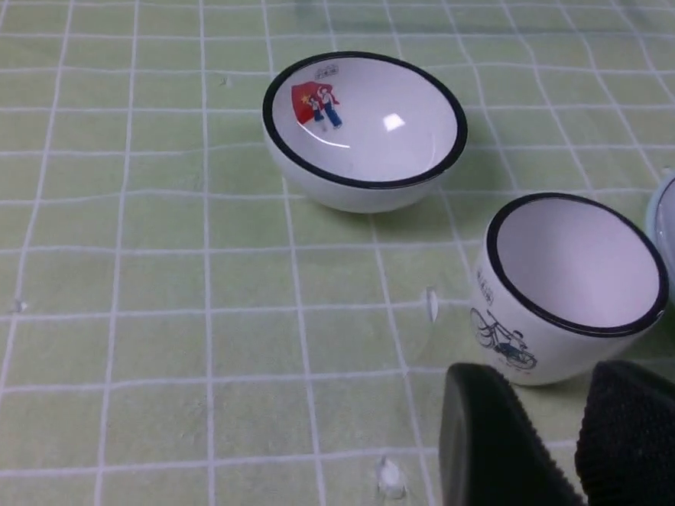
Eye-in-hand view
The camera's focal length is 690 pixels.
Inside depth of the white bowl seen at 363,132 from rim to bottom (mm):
43
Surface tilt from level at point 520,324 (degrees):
87
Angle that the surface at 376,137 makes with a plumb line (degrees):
62
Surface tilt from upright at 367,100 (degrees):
28
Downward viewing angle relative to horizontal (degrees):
52
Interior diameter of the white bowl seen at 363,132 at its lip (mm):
102
